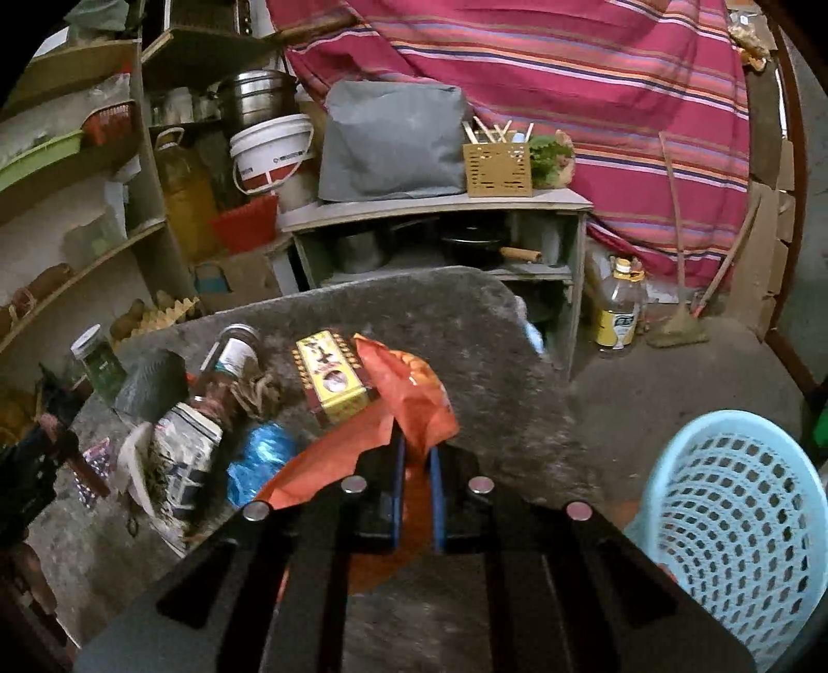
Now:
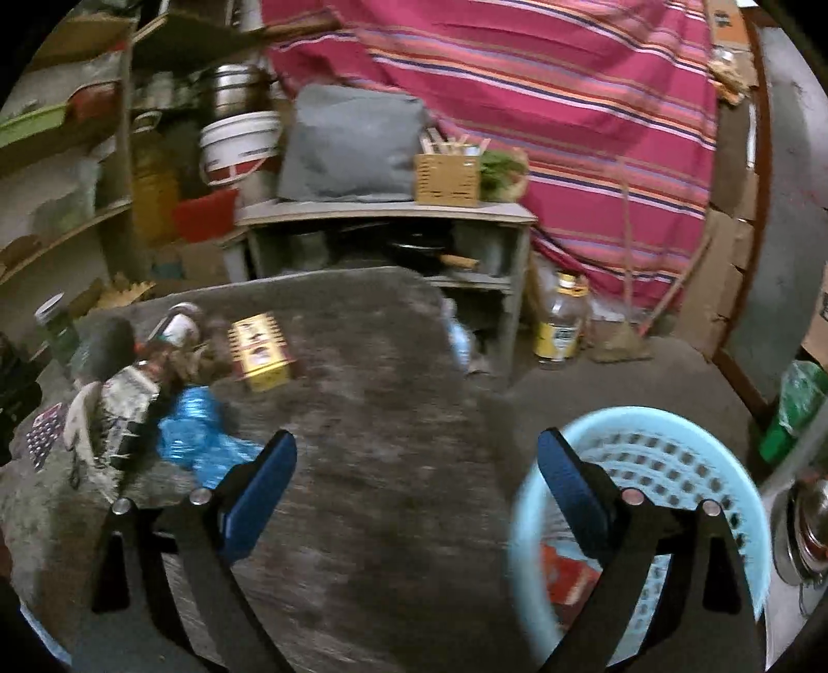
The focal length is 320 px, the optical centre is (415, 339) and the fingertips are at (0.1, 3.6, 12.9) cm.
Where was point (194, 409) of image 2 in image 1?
[267, 452]
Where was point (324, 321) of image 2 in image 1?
[398, 334]
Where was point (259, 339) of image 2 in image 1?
[329, 361]
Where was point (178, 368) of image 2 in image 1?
[239, 400]
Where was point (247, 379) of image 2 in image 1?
[323, 410]
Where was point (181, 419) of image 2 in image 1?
[254, 464]
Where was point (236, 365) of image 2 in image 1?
[308, 393]
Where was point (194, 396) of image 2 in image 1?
[265, 437]
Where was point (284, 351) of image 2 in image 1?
[360, 375]
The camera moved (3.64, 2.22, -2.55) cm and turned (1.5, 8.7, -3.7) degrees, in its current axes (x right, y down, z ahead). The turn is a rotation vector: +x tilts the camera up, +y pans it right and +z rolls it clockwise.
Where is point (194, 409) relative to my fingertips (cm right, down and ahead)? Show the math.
In image 1: (267, 452)
Lens distortion: significant, but it mostly cancels in the depth
Corrected for the turn = (267, 452) rotated by (-1.5, -8.7, 3.7) degrees = (193, 460)
Disparity in y = 460 - 409 = 51 px
Pixels from centre = 460 - 339 = 121 px
Depth = (focal length * move down - pixels from centre * move ahead) / disparity = (320 * 2.22 - 121 * (-2.55)) / 51 = (710.4 - (-308.55)) / 51 = 1018.95 / 51 = 20.0 cm
Right of the camera: about -17.1 cm
Down from the camera: about 5.4 cm
From the fingertips = (right, down, depth) - fingertips = (-17.1, 5.4, 20.0) - (0.1, 3.6, 12.9) = (-17.2, 1.8, 7.1) cm
If I closed now, would that point be between the fingertips? no
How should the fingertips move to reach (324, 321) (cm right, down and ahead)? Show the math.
In image 1: (398, 334)
Lens distortion: too large to triangulate
Depth by eye: about 36.4 cm
Right of the camera: about -10.7 cm
Down from the camera: about -2.2 cm
From the fingertips = (right, down, depth) - fingertips = (-10.7, -2.2, 36.4) - (0.1, 3.6, 12.9) = (-10.8, -5.8, 23.5) cm
If I closed now, would that point be between the fingertips? no
